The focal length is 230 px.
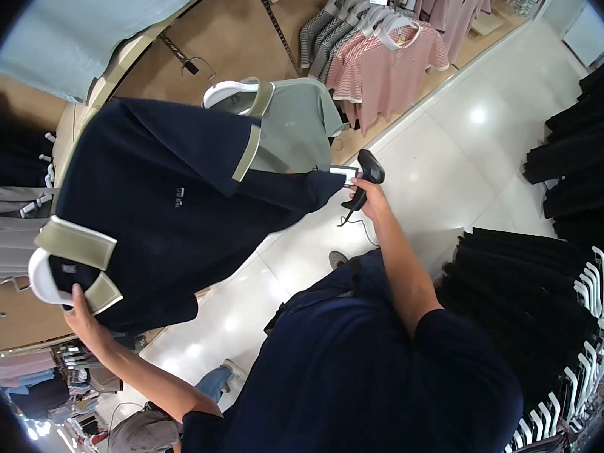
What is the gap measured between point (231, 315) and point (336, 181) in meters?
1.717

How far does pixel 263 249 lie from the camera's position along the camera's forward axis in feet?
5.335

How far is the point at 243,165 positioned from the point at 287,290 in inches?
66.33

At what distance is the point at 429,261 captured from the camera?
1.366 meters

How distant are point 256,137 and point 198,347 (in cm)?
238.5

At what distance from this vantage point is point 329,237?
1.500 metres

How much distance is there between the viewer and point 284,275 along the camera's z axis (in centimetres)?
177.6

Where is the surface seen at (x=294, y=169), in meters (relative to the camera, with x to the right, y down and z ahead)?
(-0.041, -0.288, 1.143)

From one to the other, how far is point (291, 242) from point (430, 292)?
1265 mm

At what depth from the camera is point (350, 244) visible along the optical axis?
1451 mm

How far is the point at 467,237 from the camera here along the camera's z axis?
3.808 feet

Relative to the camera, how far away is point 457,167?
1.336 meters

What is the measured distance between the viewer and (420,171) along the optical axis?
4.511 feet

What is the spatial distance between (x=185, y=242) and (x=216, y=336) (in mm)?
1858

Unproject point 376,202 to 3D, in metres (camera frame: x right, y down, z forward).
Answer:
(0.191, -0.060, 0.565)

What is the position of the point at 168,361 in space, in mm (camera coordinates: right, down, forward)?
(-1626, 1638, 2091)

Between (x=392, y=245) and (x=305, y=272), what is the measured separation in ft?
4.087

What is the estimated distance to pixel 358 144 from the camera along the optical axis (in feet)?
4.514
